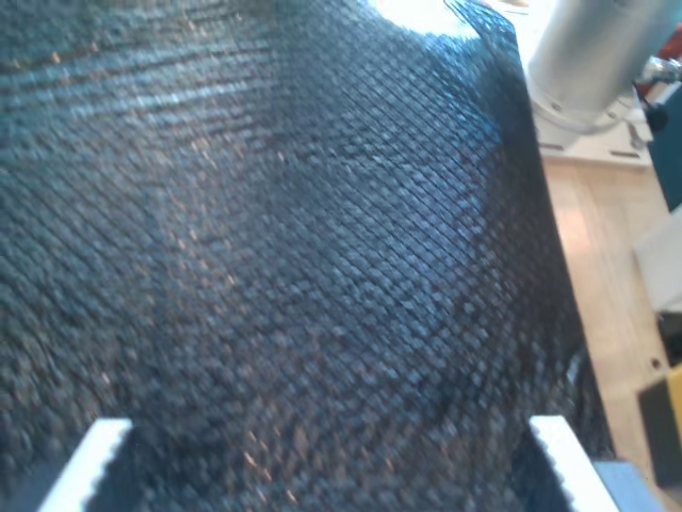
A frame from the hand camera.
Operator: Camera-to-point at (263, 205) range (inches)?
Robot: approximately 15.3 inches
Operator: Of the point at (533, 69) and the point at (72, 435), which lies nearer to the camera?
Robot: the point at (72, 435)
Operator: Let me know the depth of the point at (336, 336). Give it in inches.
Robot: approximately 13.8 inches
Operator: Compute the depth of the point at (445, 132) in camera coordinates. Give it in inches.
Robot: approximately 17.6 inches
